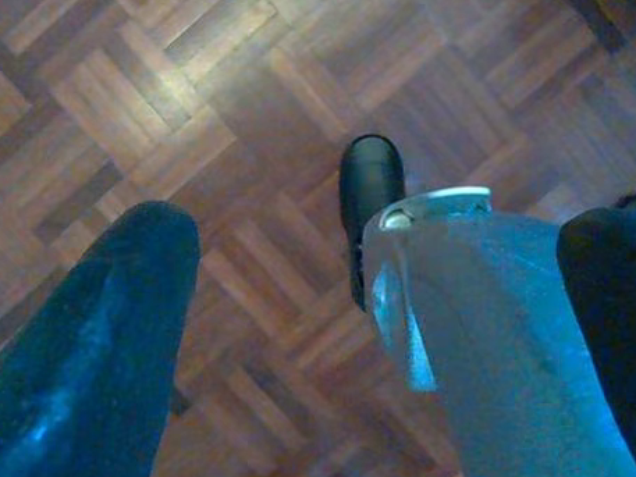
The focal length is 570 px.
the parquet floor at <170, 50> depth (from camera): 61 centimetres
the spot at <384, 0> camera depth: 60 centimetres
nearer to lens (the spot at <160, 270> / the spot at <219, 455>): The spot at <160, 270>
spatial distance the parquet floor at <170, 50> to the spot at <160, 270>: 59 centimetres
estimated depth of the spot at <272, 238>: 65 centimetres
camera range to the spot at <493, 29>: 60 centimetres
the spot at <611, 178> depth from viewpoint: 62 centimetres
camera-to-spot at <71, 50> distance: 62 centimetres
